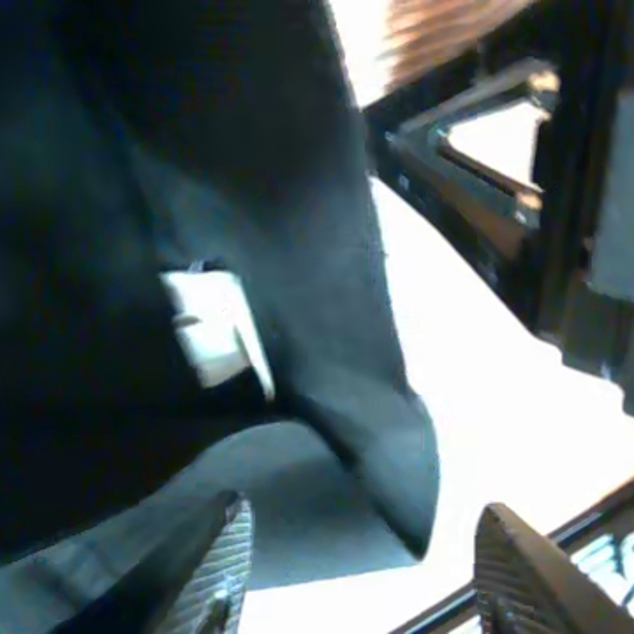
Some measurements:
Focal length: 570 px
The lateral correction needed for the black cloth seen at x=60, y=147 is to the left.
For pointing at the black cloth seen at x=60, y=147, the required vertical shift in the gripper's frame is up.
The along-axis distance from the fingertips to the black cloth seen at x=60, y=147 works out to 3 inches.
